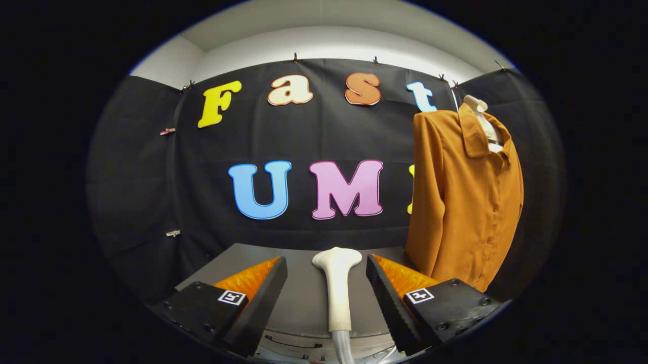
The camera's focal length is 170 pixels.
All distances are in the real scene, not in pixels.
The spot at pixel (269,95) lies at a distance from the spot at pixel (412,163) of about 877 millimeters.
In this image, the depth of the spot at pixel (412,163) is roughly 796 millimeters.
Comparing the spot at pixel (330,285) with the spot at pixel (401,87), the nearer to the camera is the spot at pixel (330,285).
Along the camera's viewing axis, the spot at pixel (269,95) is 716 millimeters out.
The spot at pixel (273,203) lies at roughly 800 millimeters from the camera.
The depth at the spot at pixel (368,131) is 774 millimeters.
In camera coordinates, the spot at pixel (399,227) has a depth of 836 millimeters.
